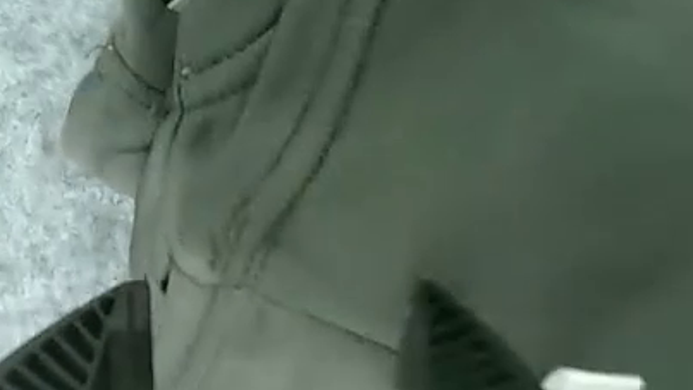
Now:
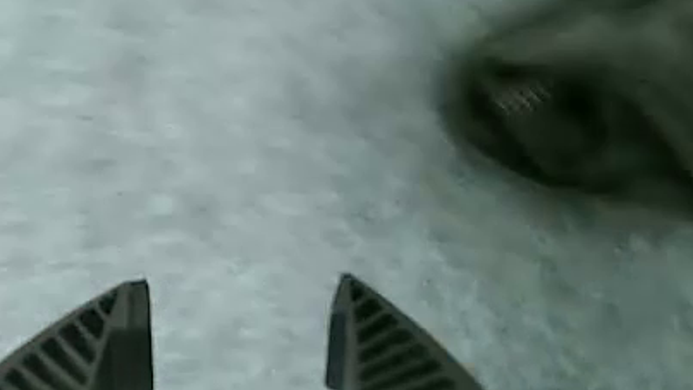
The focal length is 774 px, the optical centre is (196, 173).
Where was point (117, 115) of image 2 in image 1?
hidden
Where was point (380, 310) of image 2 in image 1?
on the gripper
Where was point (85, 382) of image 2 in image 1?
on the gripper
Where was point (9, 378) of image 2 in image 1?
on the gripper
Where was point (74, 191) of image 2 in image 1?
out of view
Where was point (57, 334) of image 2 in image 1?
on the gripper
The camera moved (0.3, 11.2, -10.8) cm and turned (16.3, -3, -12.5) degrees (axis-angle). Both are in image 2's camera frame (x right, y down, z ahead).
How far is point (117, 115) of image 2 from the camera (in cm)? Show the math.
Same point in image 1: hidden, so can't triangulate
Depth ≈ 30.0 cm
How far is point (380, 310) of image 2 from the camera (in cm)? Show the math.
Same point in image 1: it moves with the camera, so can't triangulate
Depth ≈ 12.1 cm
